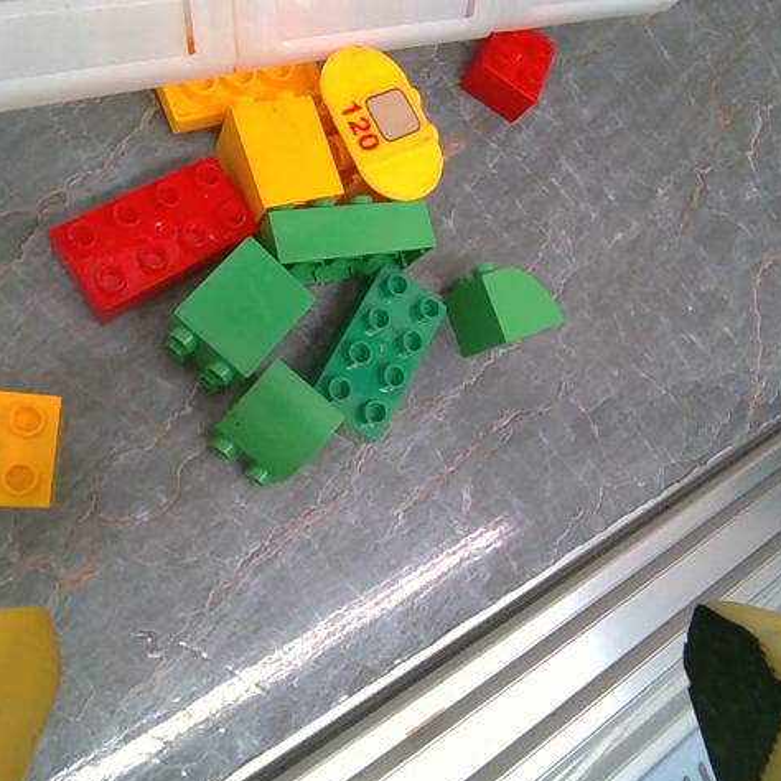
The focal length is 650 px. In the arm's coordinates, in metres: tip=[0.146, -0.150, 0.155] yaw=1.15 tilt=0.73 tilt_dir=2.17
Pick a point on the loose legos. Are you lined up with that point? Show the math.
Loose legos: pixel (379, 353)
Going straight down, the gripper lands at: (194, 556)
Gap right in the image ≈ 0.064 m
Gap up in the image ≈ 0.073 m
Image right, in the arm's axes = (cos(yaw), sin(yaw)) = (cos(1.15), sin(1.15)) = (0.408, 0.913)
Image up, in the arm's axes = (-sin(yaw), cos(yaw)) = (-0.913, 0.408)
Move = gap right × image right + gap up × image up = 0.064 × (0.408, 0.913) + 0.073 × (-0.913, 0.408) = (-0.041, 0.088) m
Goal = tip + move = (0.146, -0.150) + (-0.041, 0.088) = (0.105, -0.062) m
Distance to move = √((-0.041)² + 0.088²) = 0.097 m
Lined up (within 0.02 m)? 0.097 ≥ 0.02, so no
